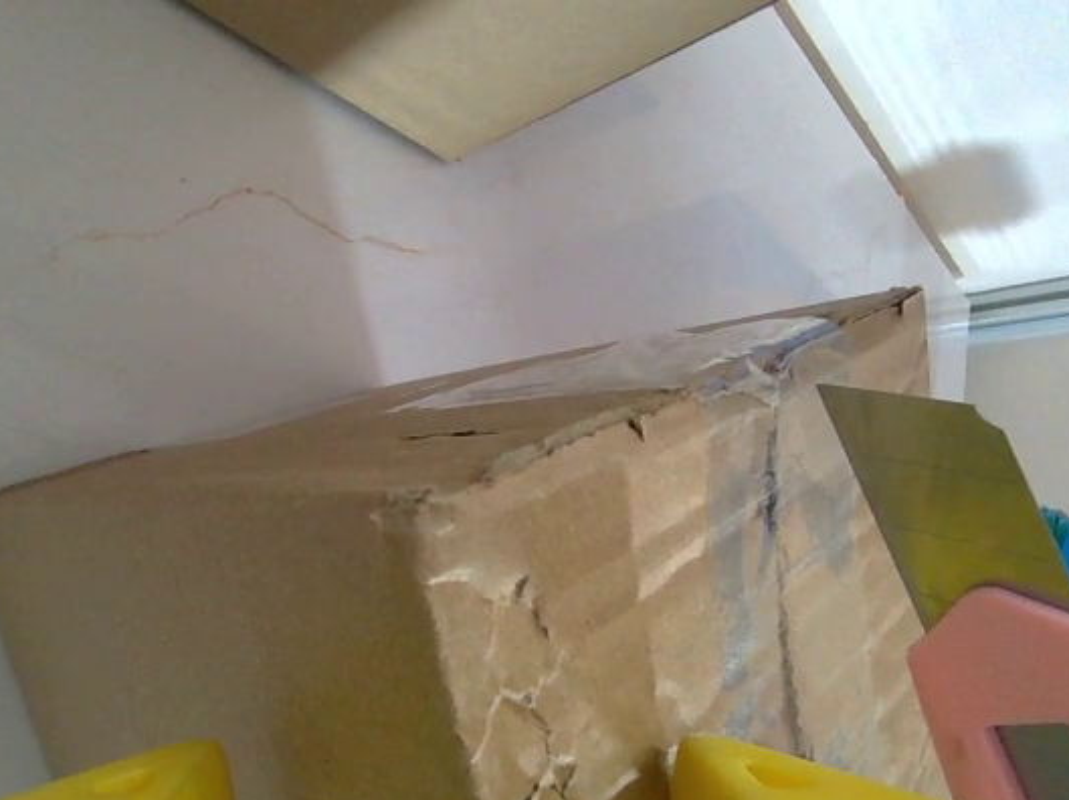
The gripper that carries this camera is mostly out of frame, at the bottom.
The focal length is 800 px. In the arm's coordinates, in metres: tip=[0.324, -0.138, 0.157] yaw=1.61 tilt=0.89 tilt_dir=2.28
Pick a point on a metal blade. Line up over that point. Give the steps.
Metal blade: at (956, 514)
Where the gripper would land: (448, 779)
Offset right in the image ≈ 0.047 m
Offset up in the image ≈ 0.030 m
Image right, in the arm's axes = (cos(yaw), sin(yaw)) = (cos(1.61), sin(1.61)) = (-0.039, 0.999)
Image up, in the arm's axes = (-sin(yaw), cos(yaw)) = (-0.999, -0.039)
Move = offset right × image right + offset up × image up = 0.047 × (-0.039, 0.999) + 0.030 × (-0.999, -0.039) = (-0.032, 0.046) m
Target = tip + move = (0.324, -0.138) + (-0.032, 0.046) = (0.292, -0.092) m
Length of the move = √((-0.032)² + 0.046²) = 0.056 m
Lined up before moving (within 0.02 m)? 0.056 ≥ 0.02, so no
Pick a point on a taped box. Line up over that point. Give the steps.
Taped box: at (445, 605)
Where the gripper would land: (448, 779)
Offset right in the image ≈ -0.019 m
Offset up in the image ≈ 0.023 m
Image right, in the arm's axes = (cos(yaw), sin(yaw)) = (cos(1.61), sin(1.61)) = (-0.039, 0.999)
Image up, in the arm's axes = (-sin(yaw), cos(yaw)) = (-0.999, -0.039)
Move = offset right × image right + offset up × image up = -0.019 × (-0.039, 0.999) + 0.023 × (-0.999, -0.039) = (-0.022, -0.020) m
Target = tip + move = (0.324, -0.138) + (-0.022, -0.020) = (0.302, -0.158) m
Length of the move = √((-0.022)² + (-0.020)²) = 0.030 m
Lined up before moving (within 0.02 m)? 0.030 ≥ 0.02, so no
